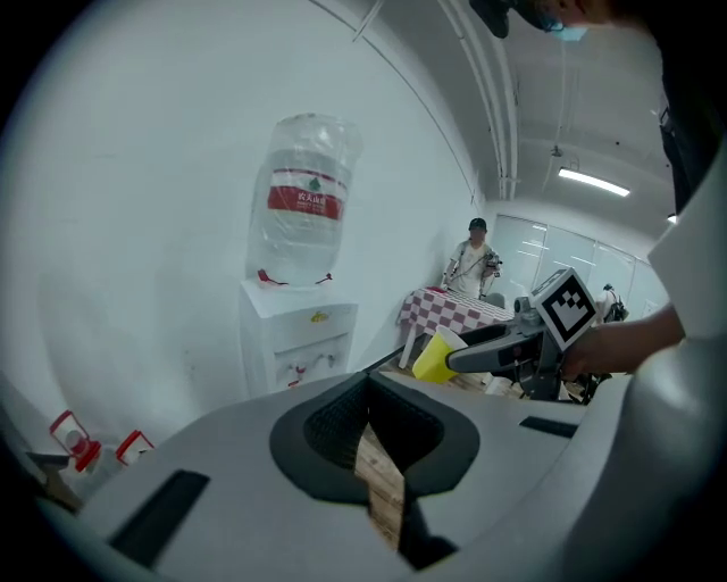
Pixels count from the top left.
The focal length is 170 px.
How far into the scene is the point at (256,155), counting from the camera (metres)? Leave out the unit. 0.390
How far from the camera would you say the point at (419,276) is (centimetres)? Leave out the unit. 144.4
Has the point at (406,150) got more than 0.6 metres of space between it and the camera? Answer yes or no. yes
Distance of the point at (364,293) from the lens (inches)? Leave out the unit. 38.6
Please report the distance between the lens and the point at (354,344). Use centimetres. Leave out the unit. 107.1
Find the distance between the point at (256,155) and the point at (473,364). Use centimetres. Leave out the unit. 71.0
